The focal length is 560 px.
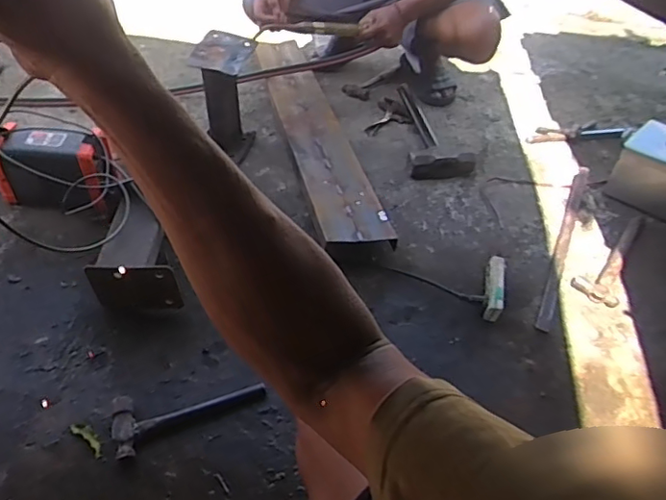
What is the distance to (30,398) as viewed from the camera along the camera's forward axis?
3.019 ft

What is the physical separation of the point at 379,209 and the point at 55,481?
772mm

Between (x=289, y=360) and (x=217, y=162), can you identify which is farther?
(x=289, y=360)

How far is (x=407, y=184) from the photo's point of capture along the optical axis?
1.314 metres

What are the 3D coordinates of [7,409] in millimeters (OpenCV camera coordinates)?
(-556, 272, 907)

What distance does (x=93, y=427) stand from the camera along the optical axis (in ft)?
2.947

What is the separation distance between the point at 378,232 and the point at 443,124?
20.57 inches

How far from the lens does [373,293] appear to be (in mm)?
1077

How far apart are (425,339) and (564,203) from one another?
1.501 feet

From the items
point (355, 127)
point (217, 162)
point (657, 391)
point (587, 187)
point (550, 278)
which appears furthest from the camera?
point (355, 127)

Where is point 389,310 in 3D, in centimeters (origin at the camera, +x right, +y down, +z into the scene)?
(10.7, 11.4, 106.9)

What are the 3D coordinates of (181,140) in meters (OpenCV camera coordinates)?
(-0.077, -0.055, 0.275)

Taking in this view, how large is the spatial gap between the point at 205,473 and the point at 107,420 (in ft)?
0.643

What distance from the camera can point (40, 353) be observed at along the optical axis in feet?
3.205

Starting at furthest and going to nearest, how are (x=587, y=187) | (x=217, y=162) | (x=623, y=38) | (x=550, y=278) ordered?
(x=623, y=38) > (x=587, y=187) > (x=550, y=278) > (x=217, y=162)

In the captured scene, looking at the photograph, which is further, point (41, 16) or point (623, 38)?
point (623, 38)

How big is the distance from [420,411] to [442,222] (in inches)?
37.48

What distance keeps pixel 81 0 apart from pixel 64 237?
104.5 cm

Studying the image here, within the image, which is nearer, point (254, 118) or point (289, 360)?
point (289, 360)

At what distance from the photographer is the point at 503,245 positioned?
1166 mm

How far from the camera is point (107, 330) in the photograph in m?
1.009

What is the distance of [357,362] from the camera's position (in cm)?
34.3

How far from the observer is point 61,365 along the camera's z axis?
0.966 metres
